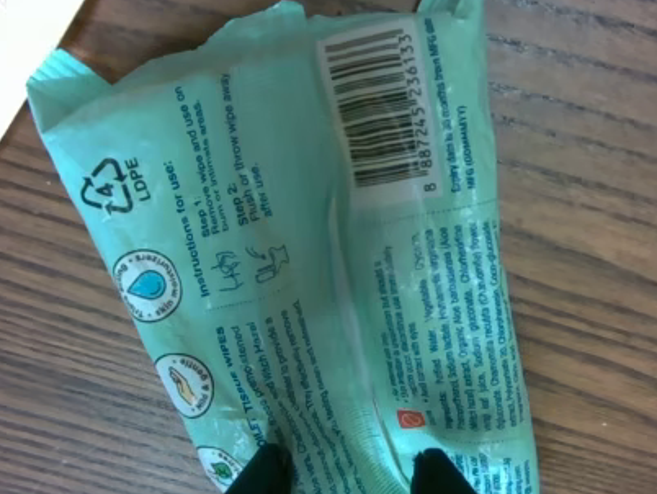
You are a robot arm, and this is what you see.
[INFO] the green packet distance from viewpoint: 84 mm
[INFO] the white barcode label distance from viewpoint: 84 mm
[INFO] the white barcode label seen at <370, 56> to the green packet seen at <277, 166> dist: 23 mm
